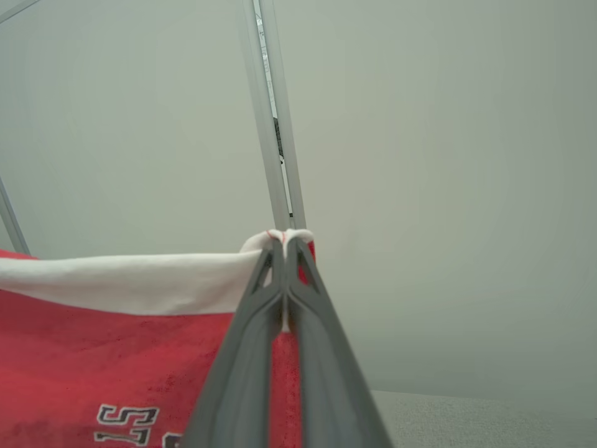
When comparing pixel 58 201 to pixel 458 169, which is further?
pixel 58 201

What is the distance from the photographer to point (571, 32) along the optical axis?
1.355 ft

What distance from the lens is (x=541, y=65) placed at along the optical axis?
17.05 inches

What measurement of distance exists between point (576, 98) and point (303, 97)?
0.38 meters

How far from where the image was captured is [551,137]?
0.46 metres

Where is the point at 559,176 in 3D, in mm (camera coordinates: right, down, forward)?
(383, -70, 468)

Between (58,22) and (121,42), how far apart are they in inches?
6.30

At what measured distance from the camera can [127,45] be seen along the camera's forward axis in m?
0.56

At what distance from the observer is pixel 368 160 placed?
522 mm

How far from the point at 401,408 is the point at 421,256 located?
24.5 cm

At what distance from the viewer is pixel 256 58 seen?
1.675ft

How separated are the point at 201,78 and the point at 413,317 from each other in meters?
0.59

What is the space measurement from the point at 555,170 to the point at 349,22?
0.37 m

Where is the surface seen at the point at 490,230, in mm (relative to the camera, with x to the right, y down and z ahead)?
(309, 11, 515)

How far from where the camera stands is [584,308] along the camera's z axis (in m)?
0.52

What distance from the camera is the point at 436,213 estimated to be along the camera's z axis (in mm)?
525

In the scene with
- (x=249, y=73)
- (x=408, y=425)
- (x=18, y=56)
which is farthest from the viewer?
(x=18, y=56)

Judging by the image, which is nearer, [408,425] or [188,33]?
[408,425]

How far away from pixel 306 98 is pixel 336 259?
290mm

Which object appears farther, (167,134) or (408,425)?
(167,134)

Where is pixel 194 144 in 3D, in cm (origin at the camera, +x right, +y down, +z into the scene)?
(-20.3, -15.7, 59.0)

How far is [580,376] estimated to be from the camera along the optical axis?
55.3 centimetres

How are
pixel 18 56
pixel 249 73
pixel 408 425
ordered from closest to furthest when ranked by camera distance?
pixel 408 425, pixel 249 73, pixel 18 56
